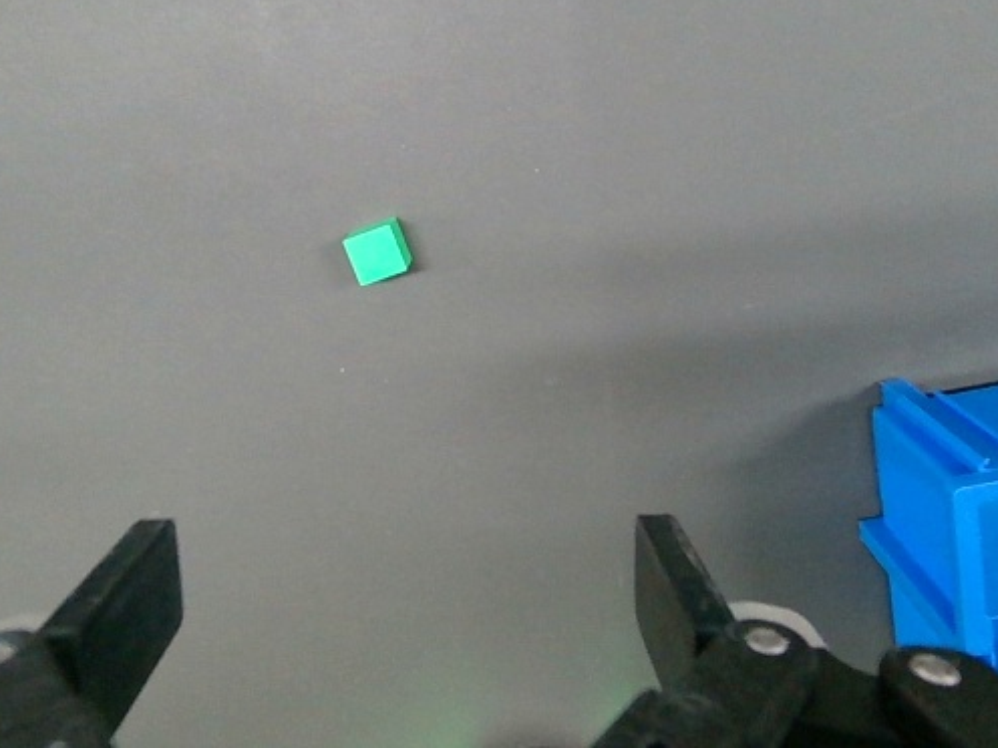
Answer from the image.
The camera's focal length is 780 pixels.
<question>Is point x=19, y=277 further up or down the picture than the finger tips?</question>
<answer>up</answer>
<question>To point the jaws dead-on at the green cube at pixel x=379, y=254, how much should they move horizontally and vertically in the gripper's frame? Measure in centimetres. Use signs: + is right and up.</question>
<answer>(-4.8, 4.1)</answer>
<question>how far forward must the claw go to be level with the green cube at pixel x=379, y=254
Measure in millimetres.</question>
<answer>403</answer>
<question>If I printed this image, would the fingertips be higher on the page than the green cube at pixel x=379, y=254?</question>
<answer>no</answer>
